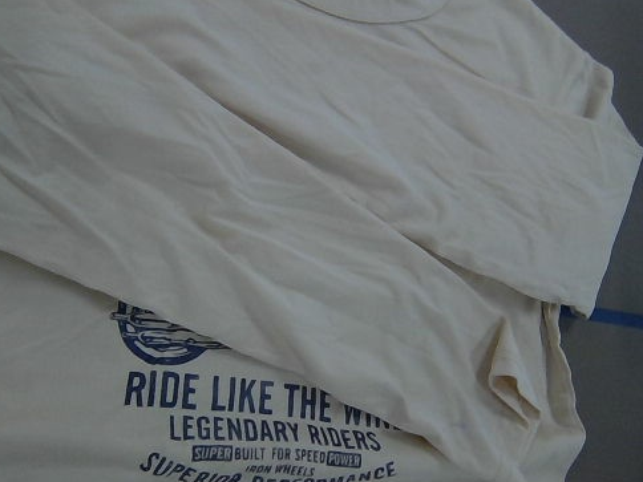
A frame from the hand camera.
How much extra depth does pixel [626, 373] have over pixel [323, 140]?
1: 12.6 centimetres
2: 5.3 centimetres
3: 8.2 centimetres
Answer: 3
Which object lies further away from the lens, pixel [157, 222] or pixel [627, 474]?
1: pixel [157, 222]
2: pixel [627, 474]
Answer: 2
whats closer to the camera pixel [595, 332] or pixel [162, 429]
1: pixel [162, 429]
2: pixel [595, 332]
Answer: 1
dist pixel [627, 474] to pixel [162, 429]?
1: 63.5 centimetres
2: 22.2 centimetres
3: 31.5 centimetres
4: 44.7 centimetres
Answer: 3
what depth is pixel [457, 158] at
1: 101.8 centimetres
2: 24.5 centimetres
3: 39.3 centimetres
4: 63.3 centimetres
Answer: 3
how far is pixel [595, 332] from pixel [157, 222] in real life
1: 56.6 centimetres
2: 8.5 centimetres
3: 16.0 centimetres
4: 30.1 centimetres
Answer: 4
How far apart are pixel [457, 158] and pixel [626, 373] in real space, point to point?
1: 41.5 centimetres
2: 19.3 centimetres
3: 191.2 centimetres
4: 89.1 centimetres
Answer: 2
